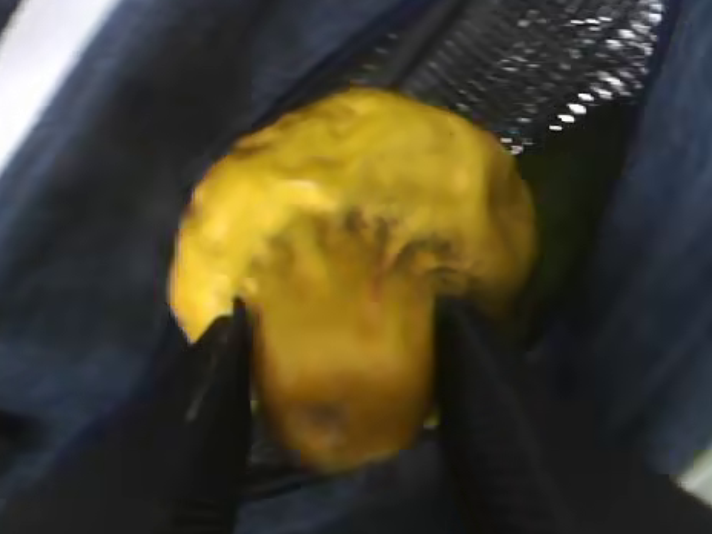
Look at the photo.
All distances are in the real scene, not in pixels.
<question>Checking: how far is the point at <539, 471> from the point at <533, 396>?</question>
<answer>16 mm</answer>
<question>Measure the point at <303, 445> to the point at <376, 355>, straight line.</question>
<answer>17 mm</answer>
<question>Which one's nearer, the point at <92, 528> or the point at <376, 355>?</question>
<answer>The point at <92, 528></answer>
